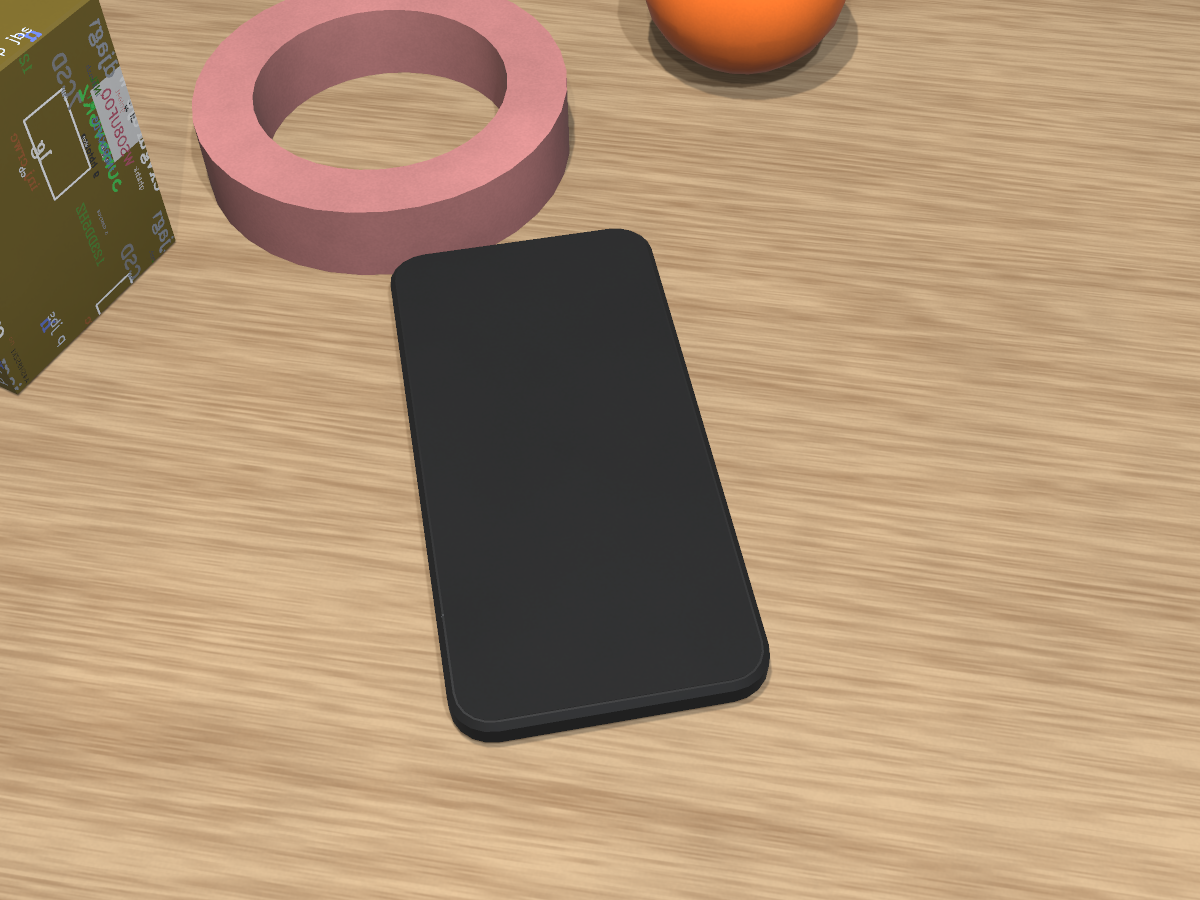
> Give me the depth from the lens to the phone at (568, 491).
~37.5 centimetres.
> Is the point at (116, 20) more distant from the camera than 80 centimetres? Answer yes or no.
No.
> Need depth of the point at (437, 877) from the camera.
~32.1 centimetres.
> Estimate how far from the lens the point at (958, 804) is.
~33.0 centimetres.
